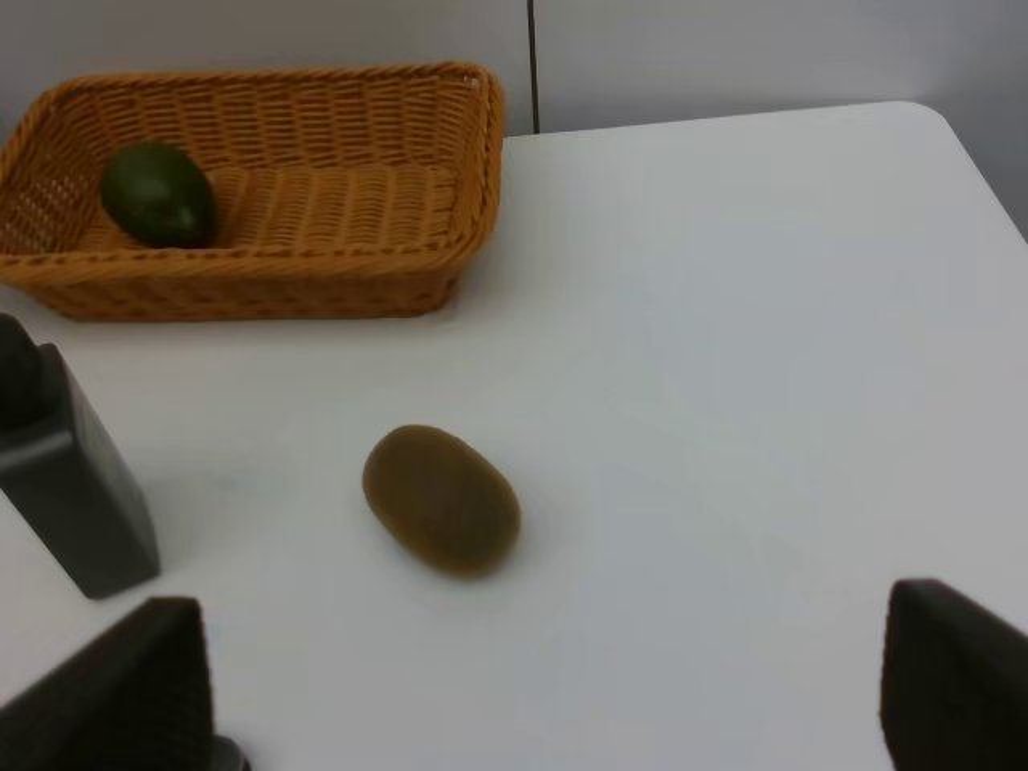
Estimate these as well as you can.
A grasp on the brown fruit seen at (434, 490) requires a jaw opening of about 5 cm.
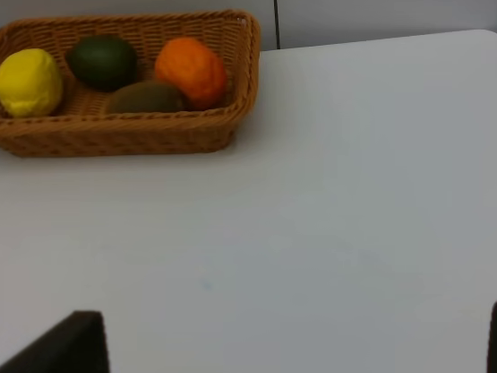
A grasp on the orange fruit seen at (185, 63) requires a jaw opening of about 8 cm.
